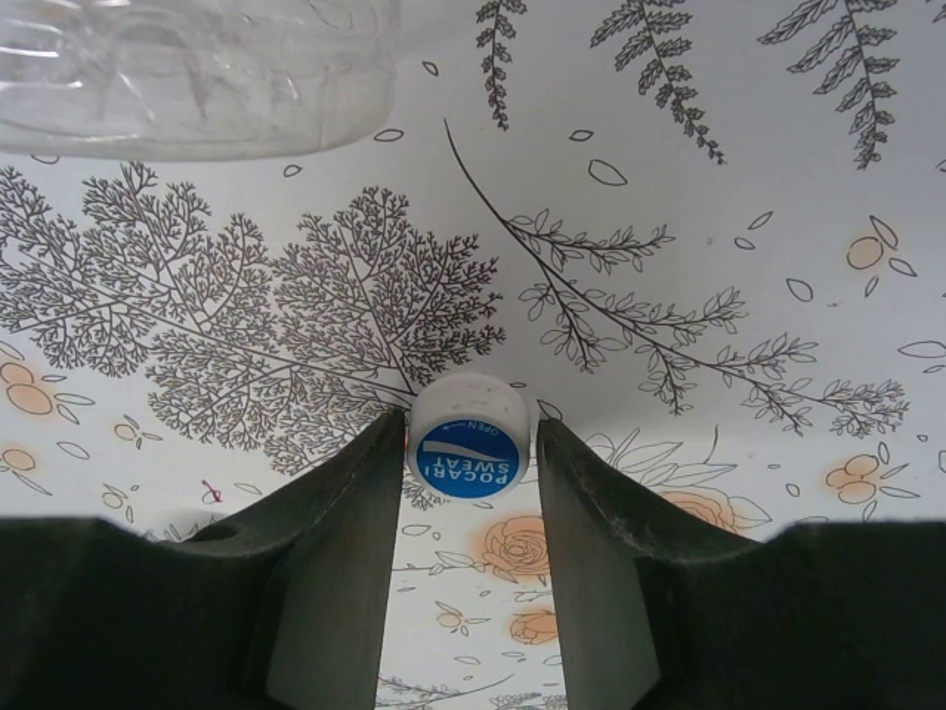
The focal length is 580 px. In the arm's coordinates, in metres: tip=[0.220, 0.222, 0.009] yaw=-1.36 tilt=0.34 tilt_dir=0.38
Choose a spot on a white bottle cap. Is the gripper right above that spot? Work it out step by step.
White bottle cap: at (467, 443)
Spot straight below the gripper: (469, 427)
Gap right in the picture ≈ 0.000 m
Gap up in the picture ≈ 0.006 m (as if seen from straight overhead; perspective puts the point's pixel below the landing spot)
Picture right, in the arm's axes = (cos(yaw), sin(yaw)) = (cos(-1.36), sin(-1.36)) = (0.209, -0.978)
Picture up, in the arm's axes = (-sin(yaw), cos(yaw)) = (0.978, 0.209)
Move = gap right · picture right + gap up · picture up = 0.000 · (0.209, -0.978) + 0.006 · (0.978, 0.209) = (0.006, 0.001) m
Goal = tip + move = (0.220, 0.222) + (0.006, 0.001) = (0.226, 0.223) m
Length of the move = √(0.006² + 0.001²) = 0.006 m
Lined up (within 0.02 m)? 0.006 < 0.02, so yes
